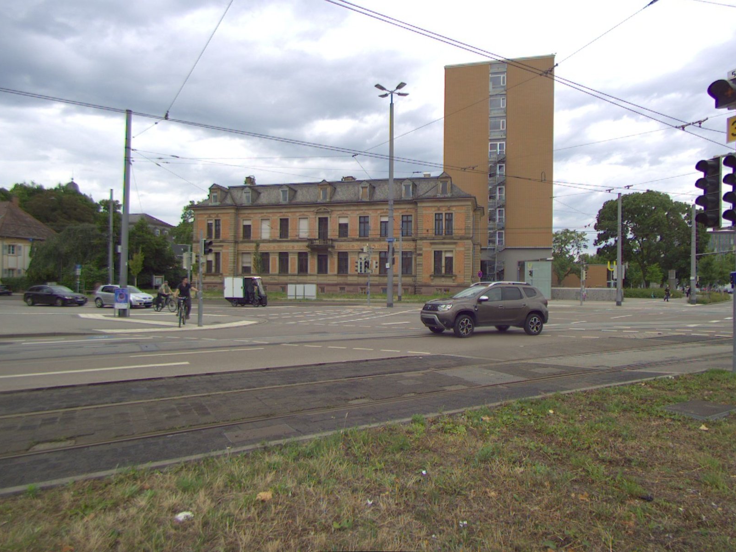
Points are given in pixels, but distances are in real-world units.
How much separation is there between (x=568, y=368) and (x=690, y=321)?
1470cm

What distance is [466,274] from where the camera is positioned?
50198mm

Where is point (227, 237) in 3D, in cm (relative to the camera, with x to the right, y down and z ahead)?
(-1791, -474, 5791)

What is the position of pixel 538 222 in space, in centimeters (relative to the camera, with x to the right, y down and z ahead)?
(2821, -844, 7448)

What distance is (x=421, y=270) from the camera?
51.5 meters

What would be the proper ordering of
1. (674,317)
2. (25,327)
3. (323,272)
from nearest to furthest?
(25,327) → (674,317) → (323,272)

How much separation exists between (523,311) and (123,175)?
17909mm

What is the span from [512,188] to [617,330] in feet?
216

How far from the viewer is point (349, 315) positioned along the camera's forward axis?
66.9ft

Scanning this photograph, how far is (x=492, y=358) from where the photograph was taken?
901cm

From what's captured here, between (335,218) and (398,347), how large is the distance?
151 feet

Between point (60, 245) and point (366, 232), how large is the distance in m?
39.7

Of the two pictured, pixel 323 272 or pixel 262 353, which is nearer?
pixel 262 353

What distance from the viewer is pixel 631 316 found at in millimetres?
21434

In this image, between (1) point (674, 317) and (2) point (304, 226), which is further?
(2) point (304, 226)

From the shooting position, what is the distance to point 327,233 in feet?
182

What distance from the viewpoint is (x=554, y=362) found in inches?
335

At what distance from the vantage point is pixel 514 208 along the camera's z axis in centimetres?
7546

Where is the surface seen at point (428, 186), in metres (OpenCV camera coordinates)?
(7.06, -9.93, 52.41)

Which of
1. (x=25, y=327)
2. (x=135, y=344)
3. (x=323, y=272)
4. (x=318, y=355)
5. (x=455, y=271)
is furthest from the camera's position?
(x=323, y=272)

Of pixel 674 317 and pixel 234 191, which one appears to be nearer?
pixel 674 317

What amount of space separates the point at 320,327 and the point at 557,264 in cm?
6586

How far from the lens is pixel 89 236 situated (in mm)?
59791
